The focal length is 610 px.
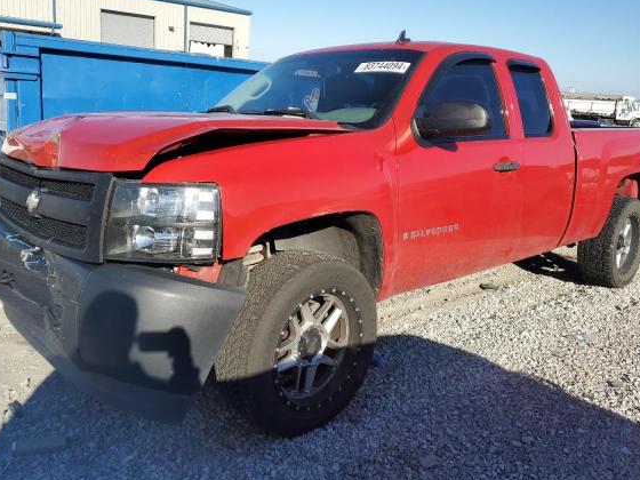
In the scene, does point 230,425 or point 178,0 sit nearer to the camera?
point 230,425

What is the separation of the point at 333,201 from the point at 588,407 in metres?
1.86

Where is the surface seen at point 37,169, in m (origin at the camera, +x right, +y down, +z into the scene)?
(-1.27, -0.32, 2.73)

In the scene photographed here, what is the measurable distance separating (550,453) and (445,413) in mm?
546

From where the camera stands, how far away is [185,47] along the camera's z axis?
26025 mm

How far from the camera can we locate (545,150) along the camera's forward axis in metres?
4.30

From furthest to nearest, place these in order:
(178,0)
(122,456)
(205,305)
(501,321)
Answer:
(178,0), (501,321), (122,456), (205,305)

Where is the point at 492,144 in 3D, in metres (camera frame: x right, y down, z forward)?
(1.09, -0.61, 3.87)

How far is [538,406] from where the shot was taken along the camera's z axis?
3.35 meters

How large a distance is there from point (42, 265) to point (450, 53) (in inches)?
104

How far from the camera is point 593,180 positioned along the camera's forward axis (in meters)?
4.82

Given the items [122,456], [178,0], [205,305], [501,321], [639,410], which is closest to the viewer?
[205,305]

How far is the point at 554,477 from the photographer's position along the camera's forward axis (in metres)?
2.75

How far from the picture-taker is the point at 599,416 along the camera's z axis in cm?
328

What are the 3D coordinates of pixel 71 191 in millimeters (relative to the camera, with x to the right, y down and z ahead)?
(-1034, -202, 2528)

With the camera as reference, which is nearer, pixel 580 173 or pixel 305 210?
pixel 305 210

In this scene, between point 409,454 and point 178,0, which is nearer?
point 409,454

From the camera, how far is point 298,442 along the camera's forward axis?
2.92 meters

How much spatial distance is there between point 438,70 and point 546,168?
47.3 inches

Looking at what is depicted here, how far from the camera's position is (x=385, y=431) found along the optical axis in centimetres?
305

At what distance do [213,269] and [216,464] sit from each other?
0.91m

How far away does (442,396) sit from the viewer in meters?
3.40

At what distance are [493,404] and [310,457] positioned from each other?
3.70 feet
